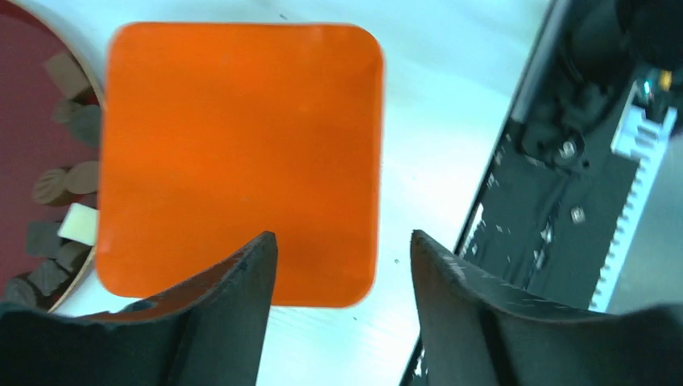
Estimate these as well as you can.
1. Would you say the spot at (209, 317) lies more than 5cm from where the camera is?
yes
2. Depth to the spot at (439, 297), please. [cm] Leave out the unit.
10.8
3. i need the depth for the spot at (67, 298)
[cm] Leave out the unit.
28.2
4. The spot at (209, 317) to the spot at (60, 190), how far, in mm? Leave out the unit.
290
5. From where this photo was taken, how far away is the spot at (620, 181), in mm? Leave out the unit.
288
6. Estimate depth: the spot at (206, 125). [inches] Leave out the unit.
9.0
